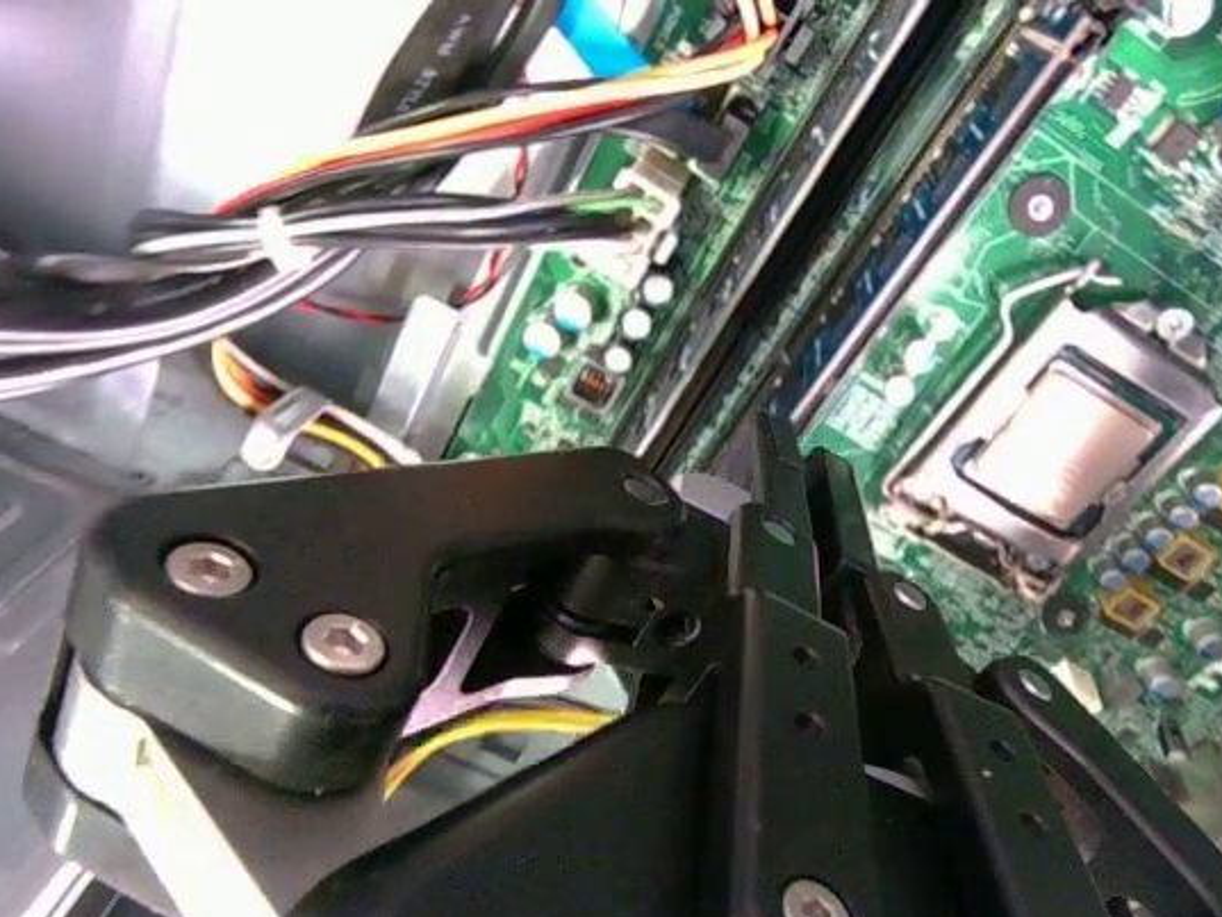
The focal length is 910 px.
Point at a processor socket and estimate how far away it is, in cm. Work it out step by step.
Location: (1072, 419)
Opposite edges: (944, 547), (1155, 336)
Size in the image = sqrt((1155 - 944)**2 + (547 - 336)**2) = 298 px
True size ~ 6.6 cm
Depth = focal length * true size / size in the image = 910 * 6.6 / 298 = 20.2 cm
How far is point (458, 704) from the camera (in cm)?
10.2
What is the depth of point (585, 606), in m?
0.112
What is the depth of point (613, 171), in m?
0.177
